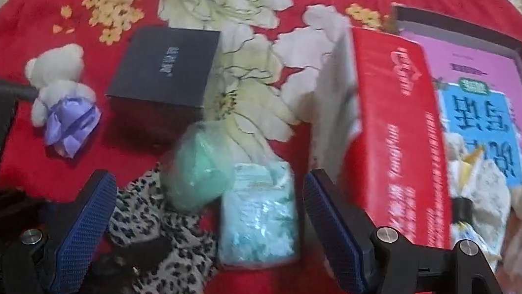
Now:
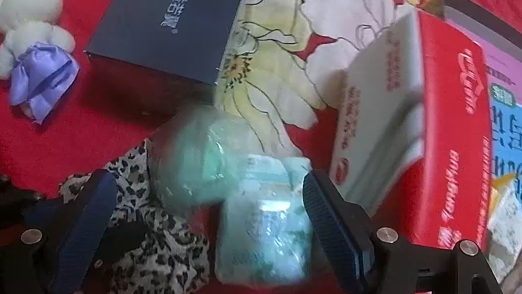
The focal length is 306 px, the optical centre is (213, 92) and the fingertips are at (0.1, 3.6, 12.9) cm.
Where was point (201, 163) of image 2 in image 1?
[195, 161]
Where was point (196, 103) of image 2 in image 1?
[190, 124]
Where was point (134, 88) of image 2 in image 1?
[145, 122]
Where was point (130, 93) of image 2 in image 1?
[142, 128]
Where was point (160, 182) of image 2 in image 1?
[172, 191]
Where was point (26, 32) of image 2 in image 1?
[56, 88]
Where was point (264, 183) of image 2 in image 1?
[252, 182]
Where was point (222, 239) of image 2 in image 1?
[223, 228]
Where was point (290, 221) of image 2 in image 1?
[276, 209]
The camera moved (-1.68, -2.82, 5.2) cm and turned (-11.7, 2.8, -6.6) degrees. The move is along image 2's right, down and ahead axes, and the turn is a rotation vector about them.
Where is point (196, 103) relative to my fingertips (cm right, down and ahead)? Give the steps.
Match in image 1: (190, 124)
Lens distortion: small
With the camera's turn undone = (190, 124) rotated by (11.7, -2.8, 6.6) degrees = (175, 58)
Shift in y = 58 − 103 = -45 px
Pixels from centre = 58 − 92 = -34 px
Depth = (focal length × move down − pixels from centre × move ahead) / shift = (306 × (-2.82) − (-34) × 5.2) / (-45) = (-862.92 − (-176.8)) / (-45) = -686.12 / (-45) = 15.2 cm
Right of the camera = (x − centre x) × depth / focal length = (196 − 213) × 15.2 / 306 = -0.8 cm
Down from the camera = (y − centre y) × depth / focal length = (103 − 92) × 15.2 / 306 = 0.5 cm
Offset = (right, down, depth) − fingertips = (-0.8, 0.5, 15.2) − (0.1, 3.6, 12.9) = (-0.9, -3.1, 2.3) cm
Would closing now pinch that exact spot? no
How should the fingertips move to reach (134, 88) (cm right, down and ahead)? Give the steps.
Match in image 1: (145, 122)
Lens distortion: small
With the camera's turn undone = (145, 122) rotated by (11.7, -2.8, 6.6) degrees = (129, 50)
Shift in y = 50 − 88 = -38 px
Pixels from centre = 50 − 92 = -42 px
Depth = (focal length × move down − pixels from centre × move ahead) / shift = (306 × (-2.82) − (-42) × 5.2) / (-38) = (-862.92 − (-218.4)) / (-38) = -644.52 / (-38) = 17.0 cm
Right of the camera = (x − centre x) × depth / focal length = (134 − 213) × 17.0 / 306 = -4.4 cm
Down from the camera = (y − centre y) × depth / focal length = (88 − 92) × 17.0 / 306 = -0.2 cm
Offset = (right, down, depth) − fingertips = (-4.4, -0.2, 17.0) − (0.1, 3.6, 12.9) = (-4.5, -3.8, 4.1) cm
Would closing now pinch that exact spot? no
